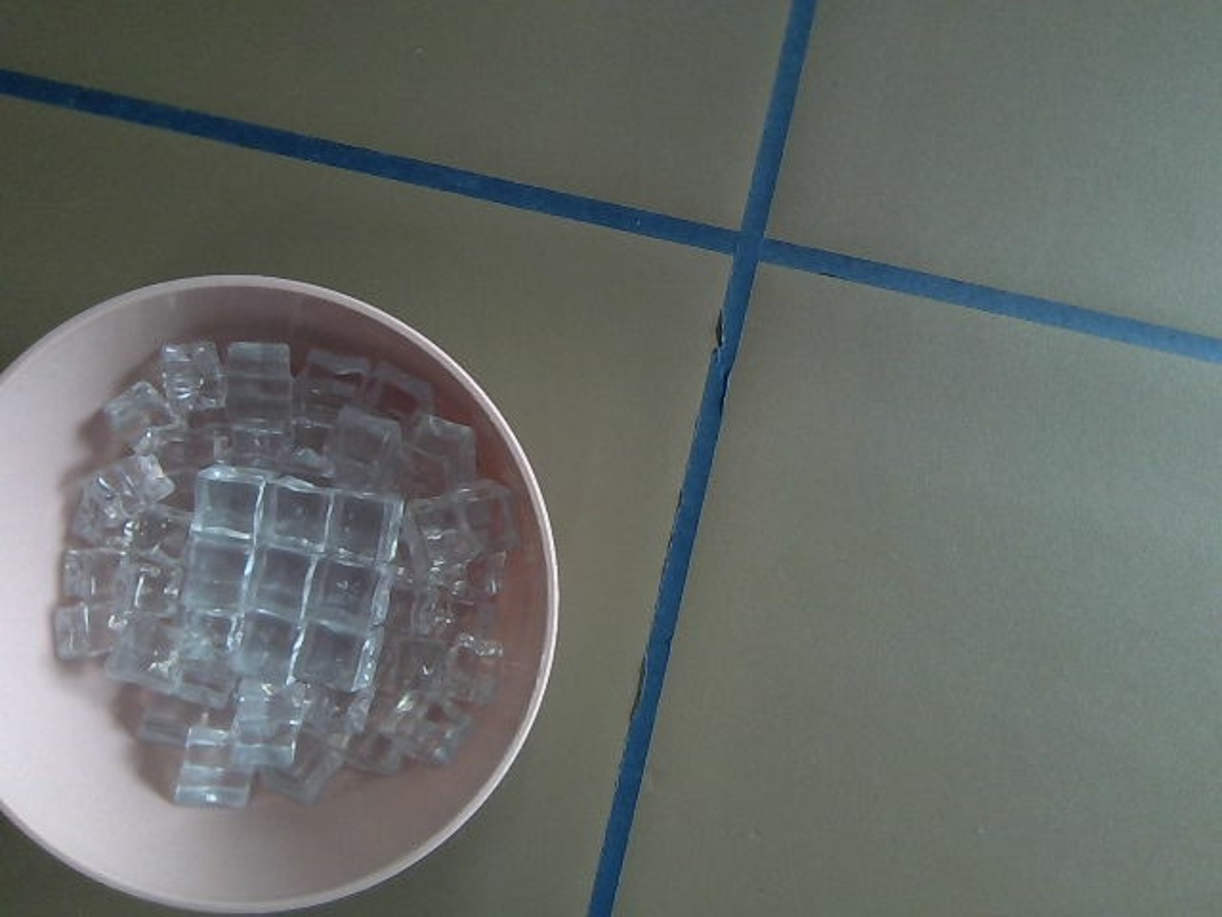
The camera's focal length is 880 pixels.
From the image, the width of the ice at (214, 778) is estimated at 2.6 cm.
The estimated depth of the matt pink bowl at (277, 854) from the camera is 31.0 cm.
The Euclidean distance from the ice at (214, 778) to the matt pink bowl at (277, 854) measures 3.8 cm.
